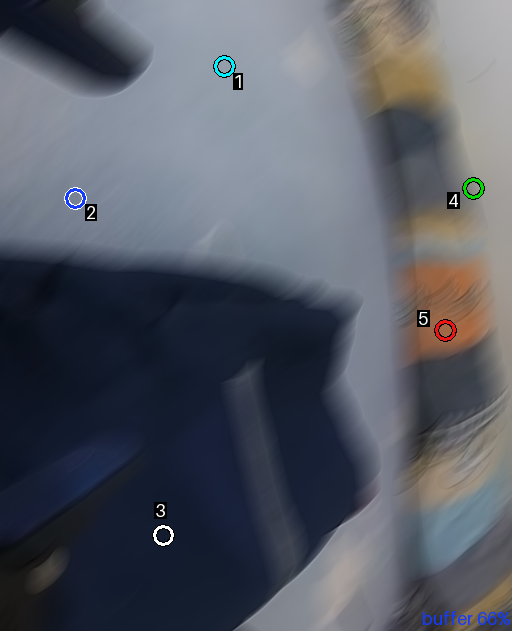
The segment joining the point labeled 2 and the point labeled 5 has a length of 64cm.
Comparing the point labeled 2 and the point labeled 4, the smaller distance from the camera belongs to the point labeled 2.
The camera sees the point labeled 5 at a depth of 68cm.
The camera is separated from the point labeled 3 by 21cm.
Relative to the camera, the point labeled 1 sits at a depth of 38cm.
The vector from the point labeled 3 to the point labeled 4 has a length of 125cm.
